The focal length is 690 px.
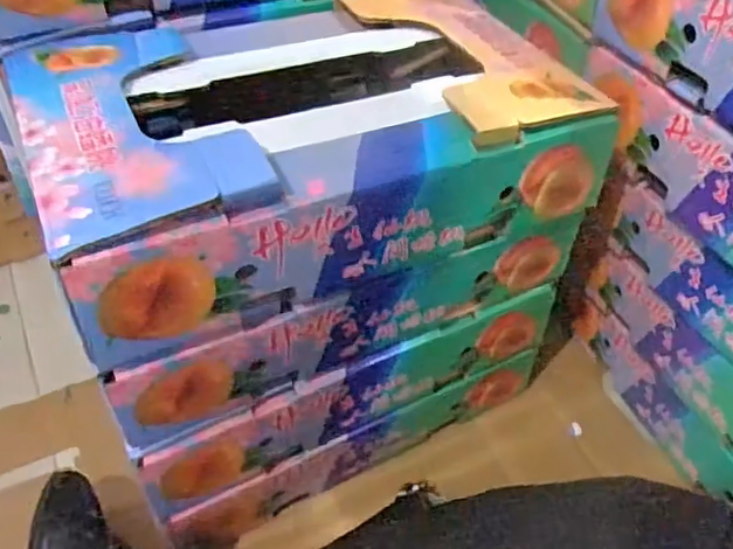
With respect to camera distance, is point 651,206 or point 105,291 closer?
point 105,291

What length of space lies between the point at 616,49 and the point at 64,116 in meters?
0.42

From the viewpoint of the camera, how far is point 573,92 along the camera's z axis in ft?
1.68

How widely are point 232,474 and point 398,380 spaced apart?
0.16m

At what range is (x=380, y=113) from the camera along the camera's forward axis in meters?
0.49

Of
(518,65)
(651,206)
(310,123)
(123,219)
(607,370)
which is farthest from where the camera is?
(607,370)

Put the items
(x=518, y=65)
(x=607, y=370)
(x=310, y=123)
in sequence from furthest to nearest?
(x=607, y=370), (x=518, y=65), (x=310, y=123)

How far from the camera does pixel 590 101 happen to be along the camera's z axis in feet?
1.64

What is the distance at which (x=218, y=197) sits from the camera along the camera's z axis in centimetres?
39.7

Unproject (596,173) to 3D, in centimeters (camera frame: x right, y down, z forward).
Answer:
(17.8, -7.8, 52.3)

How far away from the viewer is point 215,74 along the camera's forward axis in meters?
0.52

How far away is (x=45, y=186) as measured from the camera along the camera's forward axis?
0.41m

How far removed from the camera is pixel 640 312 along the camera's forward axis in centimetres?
67.9

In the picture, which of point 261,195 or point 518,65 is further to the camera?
point 518,65

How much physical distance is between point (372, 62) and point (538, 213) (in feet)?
0.61

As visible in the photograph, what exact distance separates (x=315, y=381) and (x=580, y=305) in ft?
1.22

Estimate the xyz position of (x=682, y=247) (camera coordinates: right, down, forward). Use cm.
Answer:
(27.0, -2.3, 57.6)

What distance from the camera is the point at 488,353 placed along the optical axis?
2.202 ft

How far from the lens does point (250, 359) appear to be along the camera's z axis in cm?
50.2

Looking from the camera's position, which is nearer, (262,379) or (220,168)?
(220,168)

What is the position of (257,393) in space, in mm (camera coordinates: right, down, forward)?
(-82, 90, 534)

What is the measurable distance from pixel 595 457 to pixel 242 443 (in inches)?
14.70

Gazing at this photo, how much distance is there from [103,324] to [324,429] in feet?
0.84
